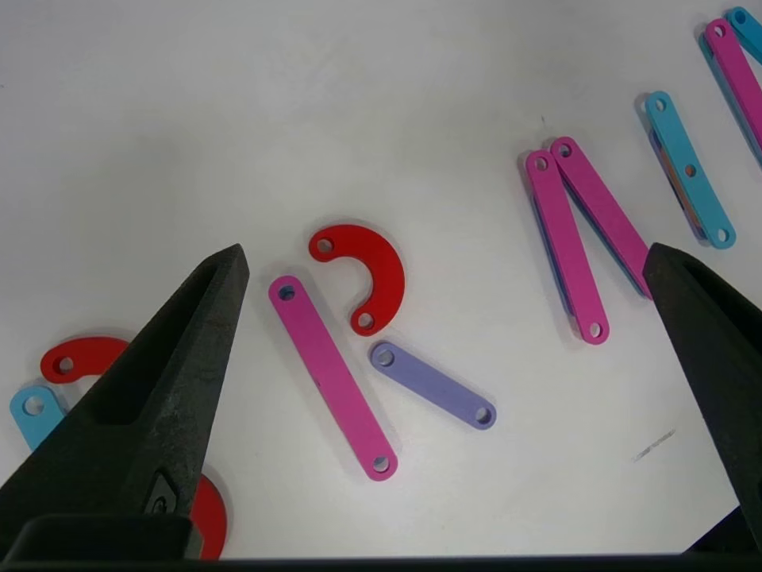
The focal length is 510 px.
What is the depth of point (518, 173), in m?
0.336
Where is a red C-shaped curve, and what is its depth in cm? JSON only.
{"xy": [349, 241], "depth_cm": 30.4}
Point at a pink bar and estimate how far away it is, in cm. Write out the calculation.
Location: (290, 299)
Opposite edges: (278, 278), (387, 477)
Size in the image = √((387 - 278)² + (477 - 278)²) = 227 px
True size ≈ 13.1 cm
Distance = focal length · true size / size in the image = 510 · 13.1 / 227 = 29.4 cm
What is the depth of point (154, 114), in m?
0.291
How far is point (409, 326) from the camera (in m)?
0.314
